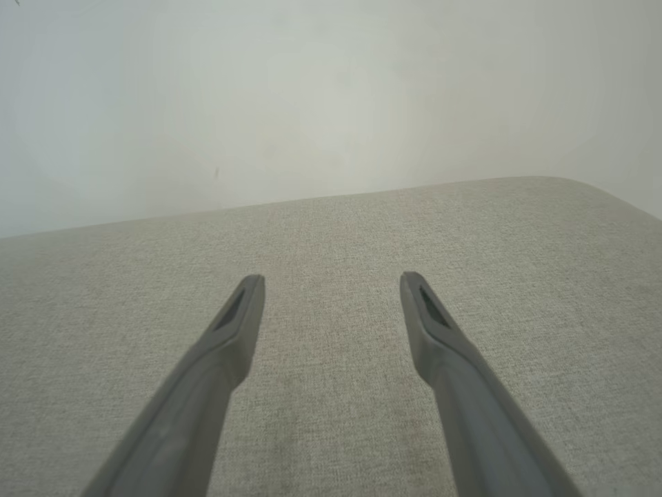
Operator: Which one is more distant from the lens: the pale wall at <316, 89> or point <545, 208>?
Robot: The pale wall at <316, 89>.
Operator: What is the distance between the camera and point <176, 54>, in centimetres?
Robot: Approximately 49 cm.
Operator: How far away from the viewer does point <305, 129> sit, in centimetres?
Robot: Approximately 55 cm.
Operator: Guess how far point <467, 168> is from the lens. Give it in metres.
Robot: Approximately 0.59 m.
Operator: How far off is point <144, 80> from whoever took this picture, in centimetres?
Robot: Approximately 50 cm.
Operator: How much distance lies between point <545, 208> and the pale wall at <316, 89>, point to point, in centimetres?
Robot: Approximately 36 cm.
